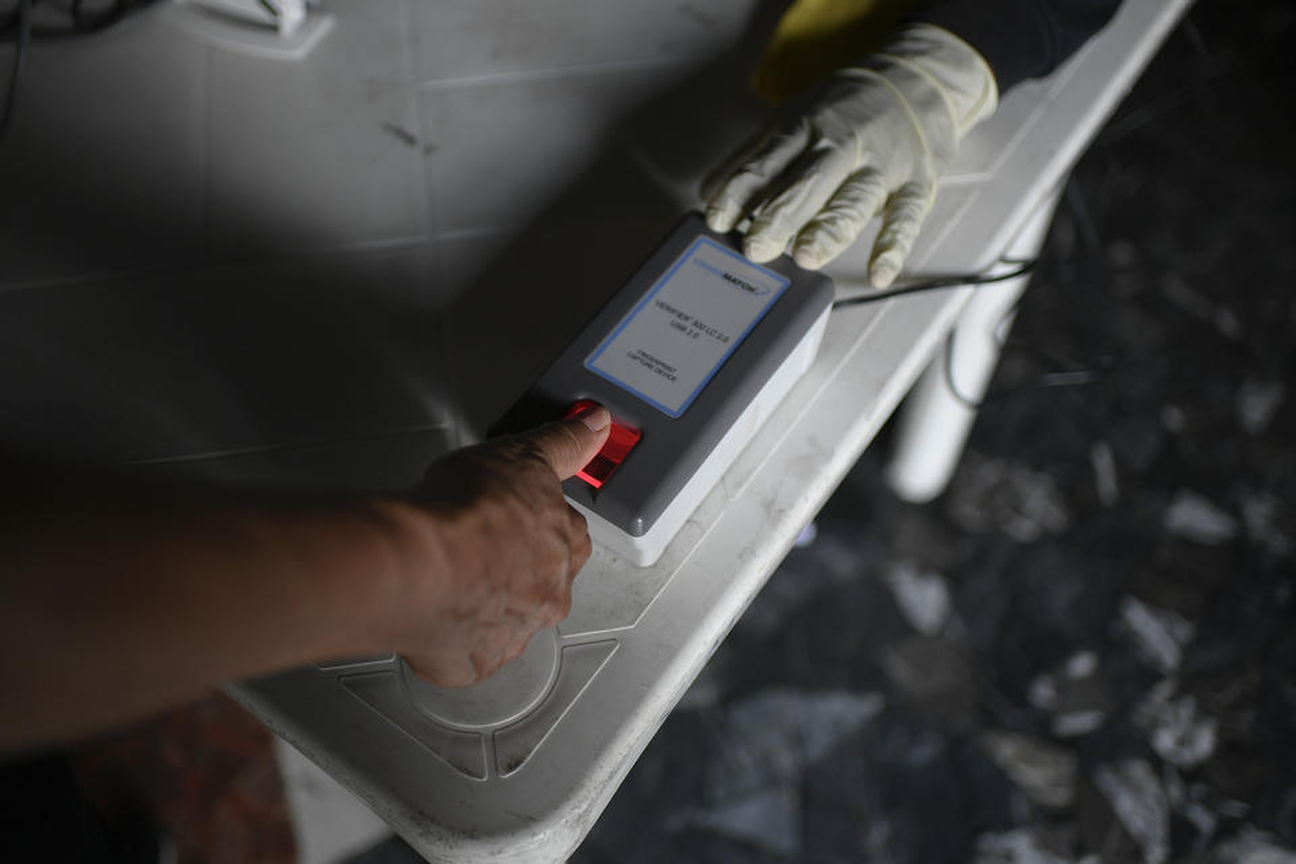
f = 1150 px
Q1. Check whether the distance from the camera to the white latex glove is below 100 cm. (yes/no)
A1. Yes

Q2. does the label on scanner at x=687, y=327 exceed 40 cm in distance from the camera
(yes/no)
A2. Yes

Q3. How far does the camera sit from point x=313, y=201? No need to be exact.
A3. About 69 cm

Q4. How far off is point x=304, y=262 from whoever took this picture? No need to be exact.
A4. About 66 cm

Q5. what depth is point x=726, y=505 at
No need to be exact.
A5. About 58 cm

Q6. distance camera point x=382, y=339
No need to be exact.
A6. About 63 cm

